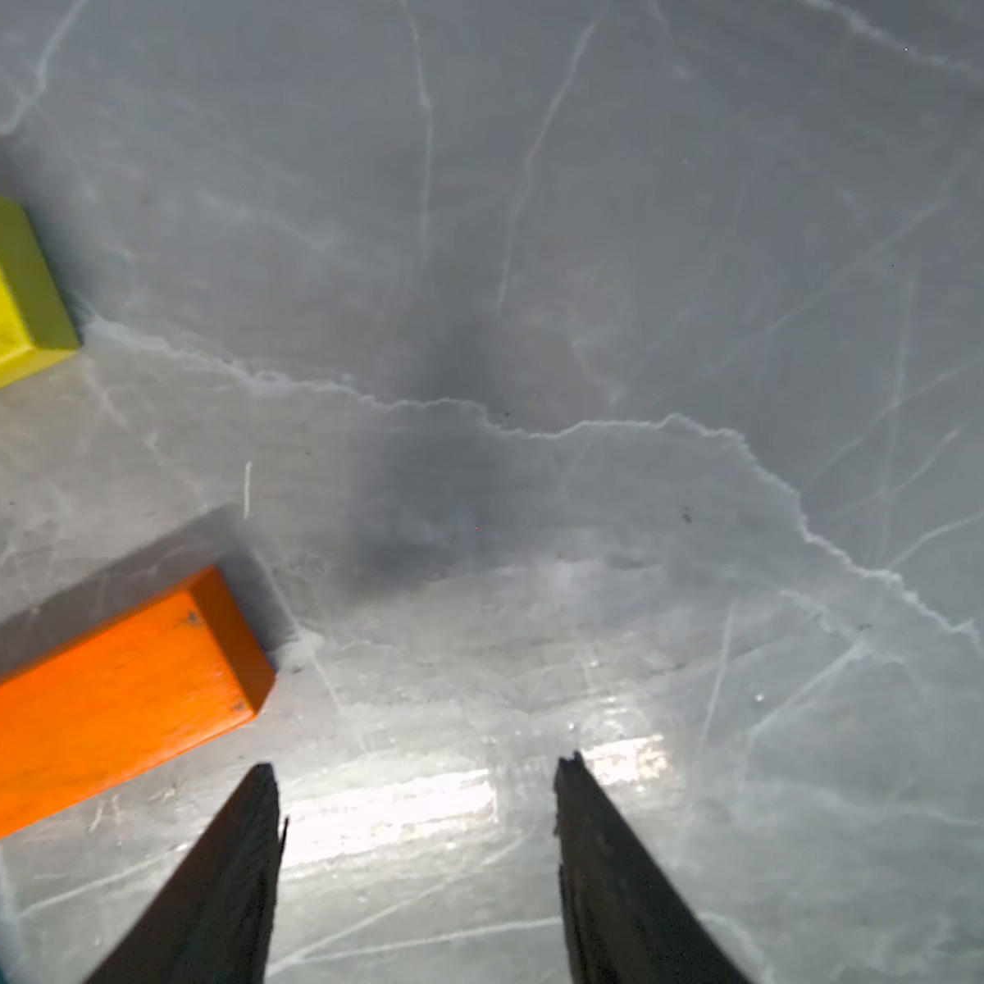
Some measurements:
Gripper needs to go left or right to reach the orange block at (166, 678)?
left
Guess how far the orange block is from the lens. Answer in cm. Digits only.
11.2
